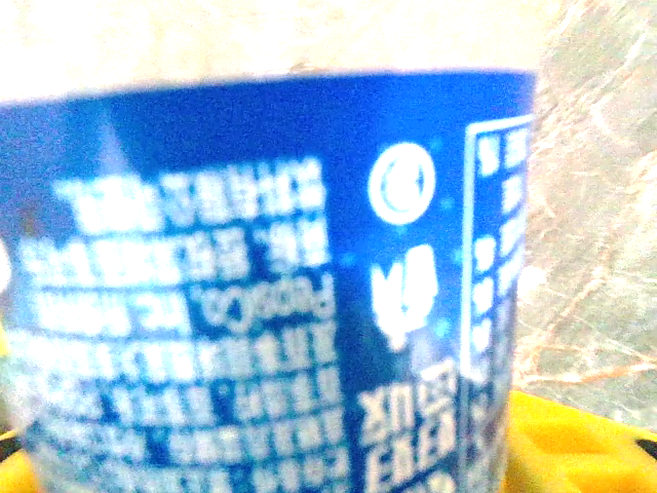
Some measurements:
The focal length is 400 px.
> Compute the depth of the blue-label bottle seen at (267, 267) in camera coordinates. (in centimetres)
Around 4.2 centimetres.
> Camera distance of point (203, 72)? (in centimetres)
It's 9.6 centimetres away.
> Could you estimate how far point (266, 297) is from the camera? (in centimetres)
The camera is 4.2 centimetres from point (266, 297).
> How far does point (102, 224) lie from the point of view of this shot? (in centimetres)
I'd estimate 4.2 centimetres.
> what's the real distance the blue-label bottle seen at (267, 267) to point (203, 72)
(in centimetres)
Straight line: 7.4 centimetres.
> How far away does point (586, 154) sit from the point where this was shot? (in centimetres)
That's 9.4 centimetres.
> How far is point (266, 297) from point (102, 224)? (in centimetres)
It comes to 1.9 centimetres.
